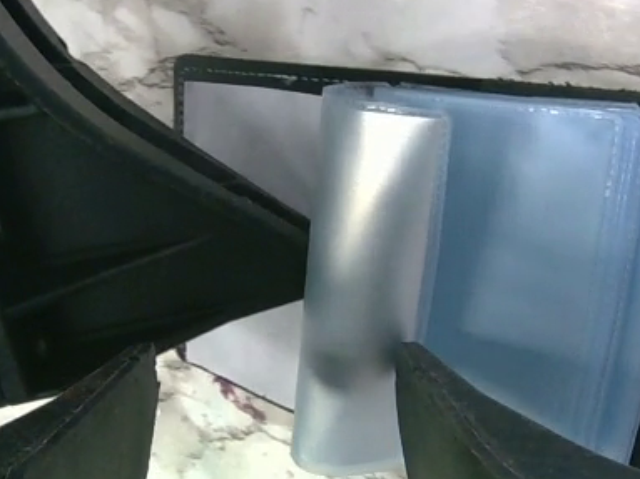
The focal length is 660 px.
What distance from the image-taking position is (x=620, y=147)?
0.13 meters

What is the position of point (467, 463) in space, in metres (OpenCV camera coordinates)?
(0.019, 0.028, 0.082)

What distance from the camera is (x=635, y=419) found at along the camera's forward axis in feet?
0.46

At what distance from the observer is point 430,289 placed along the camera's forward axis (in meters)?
0.15

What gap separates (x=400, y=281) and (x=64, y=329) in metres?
0.08

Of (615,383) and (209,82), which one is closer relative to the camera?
(615,383)

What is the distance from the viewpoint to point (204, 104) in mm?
205

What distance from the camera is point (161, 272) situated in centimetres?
15.1

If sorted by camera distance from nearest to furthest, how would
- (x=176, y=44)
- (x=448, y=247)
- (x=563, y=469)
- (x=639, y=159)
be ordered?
1. (x=563, y=469)
2. (x=639, y=159)
3. (x=448, y=247)
4. (x=176, y=44)

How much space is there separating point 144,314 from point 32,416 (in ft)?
0.19

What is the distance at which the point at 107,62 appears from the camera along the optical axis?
230 millimetres

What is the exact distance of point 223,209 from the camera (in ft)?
0.49

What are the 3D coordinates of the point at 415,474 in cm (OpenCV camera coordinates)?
(1.8, 4.4, 11.9)

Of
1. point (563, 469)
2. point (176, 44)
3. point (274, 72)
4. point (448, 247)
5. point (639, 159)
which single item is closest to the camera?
point (563, 469)

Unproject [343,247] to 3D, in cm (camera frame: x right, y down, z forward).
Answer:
(0.5, 0.2, 14.4)

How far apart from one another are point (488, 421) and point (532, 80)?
0.08 meters

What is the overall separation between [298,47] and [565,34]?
71 millimetres

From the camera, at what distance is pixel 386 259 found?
0.465ft

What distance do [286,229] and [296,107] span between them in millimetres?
42

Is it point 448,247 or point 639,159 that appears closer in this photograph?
point 639,159

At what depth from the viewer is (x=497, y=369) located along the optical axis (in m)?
0.15
